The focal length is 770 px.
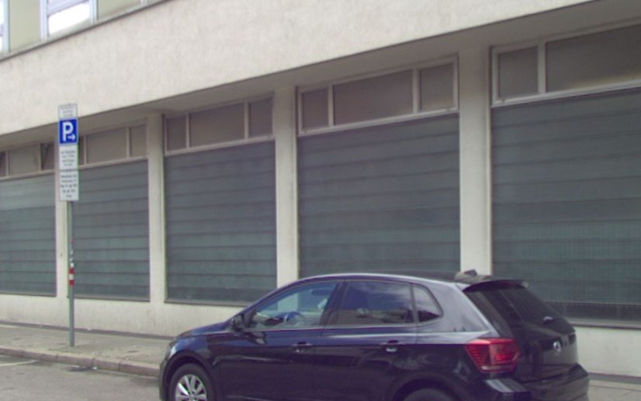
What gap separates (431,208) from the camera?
10486mm

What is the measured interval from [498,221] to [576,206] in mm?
981

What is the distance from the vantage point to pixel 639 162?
8794 millimetres

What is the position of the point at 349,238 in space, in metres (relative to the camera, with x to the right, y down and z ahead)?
(0.44, 0.56, 11.56)

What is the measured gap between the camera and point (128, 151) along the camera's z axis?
15.1m

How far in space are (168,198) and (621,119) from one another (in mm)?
8356

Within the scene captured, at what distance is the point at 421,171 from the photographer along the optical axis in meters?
10.6

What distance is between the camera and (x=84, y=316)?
52.1 feet

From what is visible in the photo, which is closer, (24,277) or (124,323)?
(124,323)

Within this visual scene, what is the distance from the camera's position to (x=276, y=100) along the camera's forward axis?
40.7ft

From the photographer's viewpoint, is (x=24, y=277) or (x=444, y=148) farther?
(x=24, y=277)

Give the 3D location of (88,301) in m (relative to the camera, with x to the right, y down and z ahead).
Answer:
(-4.80, 2.04, 15.88)

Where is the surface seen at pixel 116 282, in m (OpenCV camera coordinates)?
(-4.11, 1.60, 15.46)

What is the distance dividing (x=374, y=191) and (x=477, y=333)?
19.3ft

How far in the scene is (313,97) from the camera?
12460 mm

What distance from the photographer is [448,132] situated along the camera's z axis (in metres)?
10.4

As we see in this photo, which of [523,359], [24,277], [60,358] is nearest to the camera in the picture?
[523,359]

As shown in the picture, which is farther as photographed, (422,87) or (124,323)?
(124,323)

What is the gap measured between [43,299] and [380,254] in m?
9.27

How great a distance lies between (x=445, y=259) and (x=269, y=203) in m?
3.47

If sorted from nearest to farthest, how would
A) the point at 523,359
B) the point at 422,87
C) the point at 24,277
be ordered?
the point at 523,359, the point at 422,87, the point at 24,277

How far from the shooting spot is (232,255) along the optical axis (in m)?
13.2

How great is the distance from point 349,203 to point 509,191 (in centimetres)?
260
